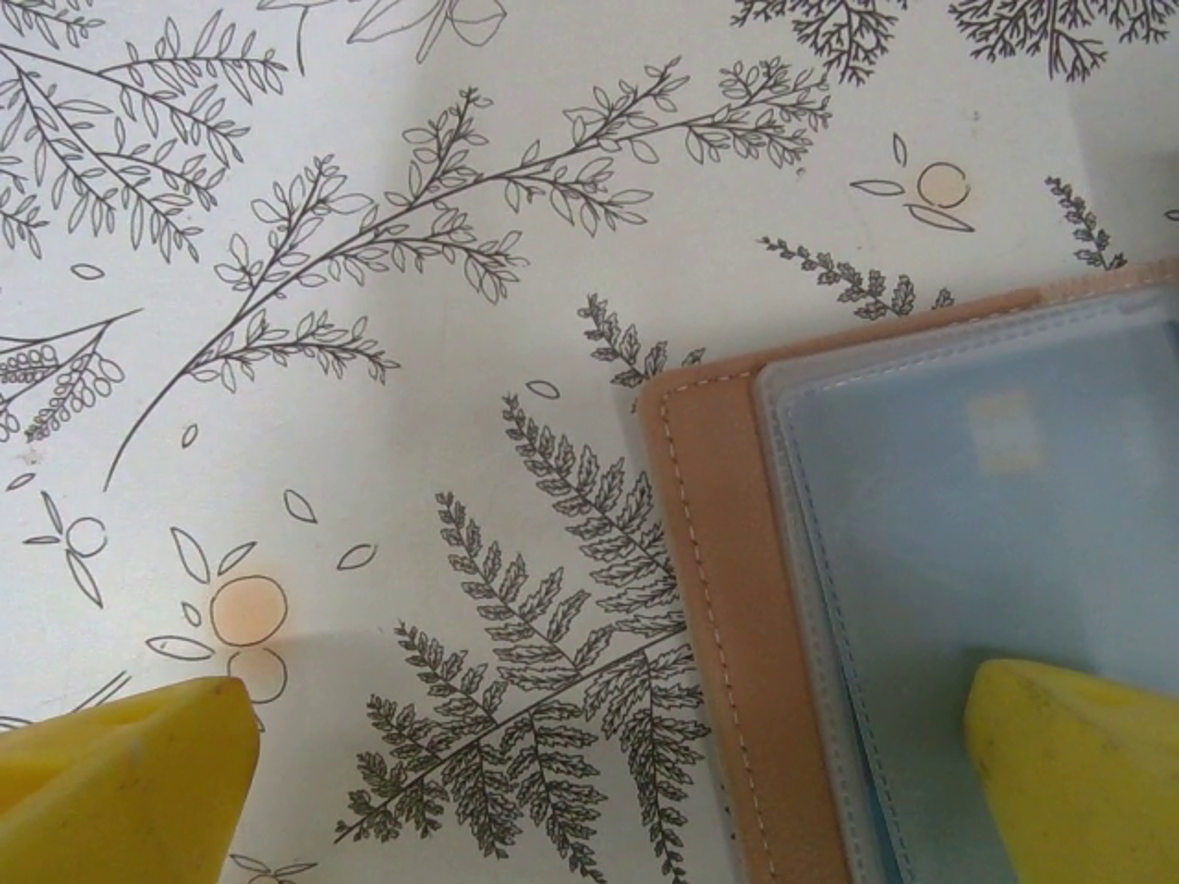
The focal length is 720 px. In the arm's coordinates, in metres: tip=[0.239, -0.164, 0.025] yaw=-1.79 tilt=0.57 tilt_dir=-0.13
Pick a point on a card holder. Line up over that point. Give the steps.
Card holder: at (922, 553)
Spot straight below the gripper: (614, 683)
Offset right in the picture ~ 0.045 m
Offset up in the picture ~ 0.019 m
Picture right, in the arm's axes = (cos(yaw), sin(yaw)) = (cos(-1.79), sin(-1.79)) = (-0.217, -0.976)
Picture up, in the arm's axes = (-sin(yaw), cos(yaw)) = (0.976, -0.217)
Move = offset right * picture right + offset up * picture up = 0.045 * (-0.217, -0.976) + 0.019 * (0.976, -0.217) = (0.009, -0.048) m
New position = tip + move = (0.239, -0.164) + (0.009, -0.048) = (0.248, -0.212) m
Length of the move = sqrt(0.009**2 + (-0.048)**2) = 0.049 m
Lined up to begin with (within 0.02 m)? 0.049 >= 0.02, so no
